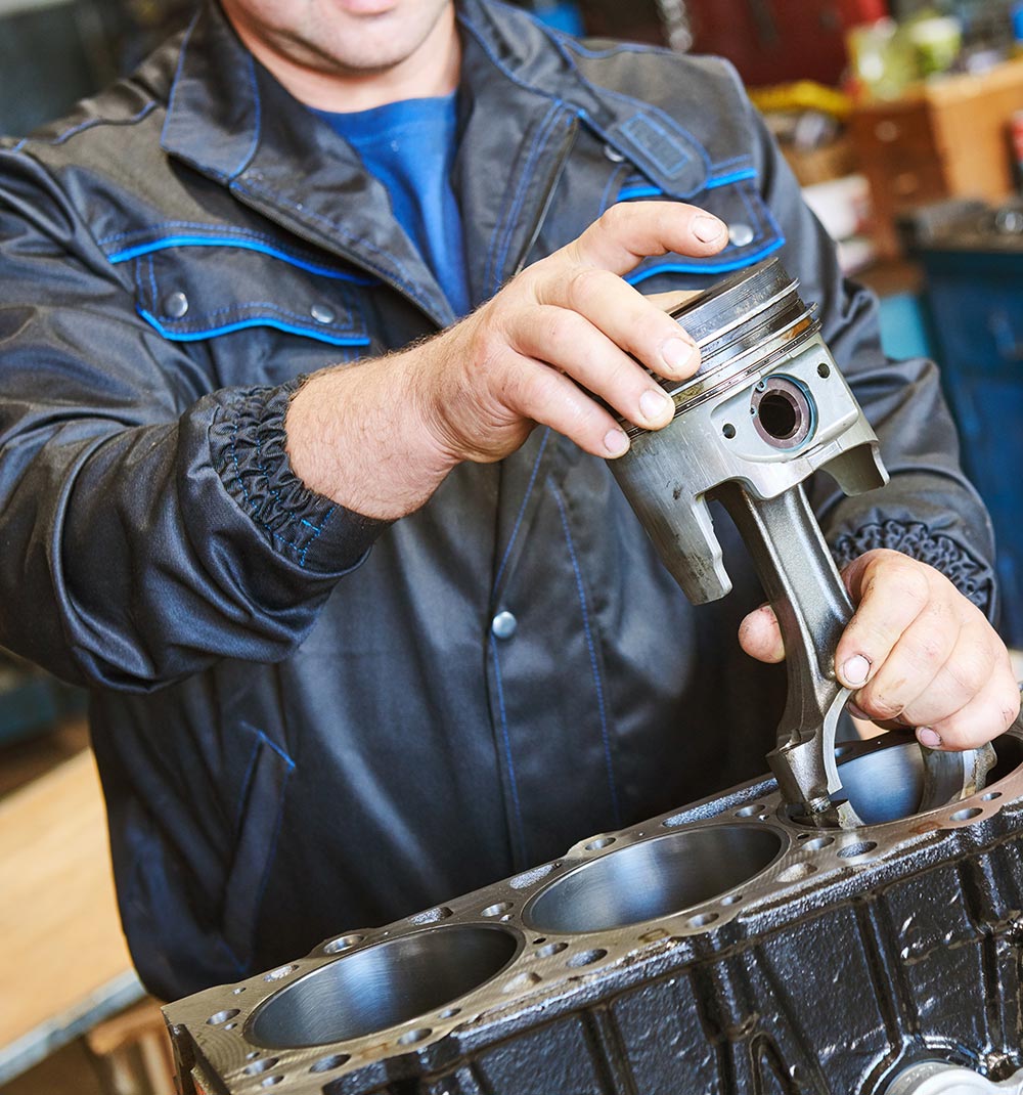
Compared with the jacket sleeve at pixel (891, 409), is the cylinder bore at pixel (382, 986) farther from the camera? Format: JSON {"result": false}
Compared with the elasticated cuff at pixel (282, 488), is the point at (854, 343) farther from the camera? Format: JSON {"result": true}
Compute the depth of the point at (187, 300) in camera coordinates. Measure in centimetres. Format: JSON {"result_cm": 110}
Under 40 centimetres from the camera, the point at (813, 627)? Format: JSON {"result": false}
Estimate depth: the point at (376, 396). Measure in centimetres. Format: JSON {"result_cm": 91}
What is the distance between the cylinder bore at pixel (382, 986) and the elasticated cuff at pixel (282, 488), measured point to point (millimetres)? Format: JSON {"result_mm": 203}
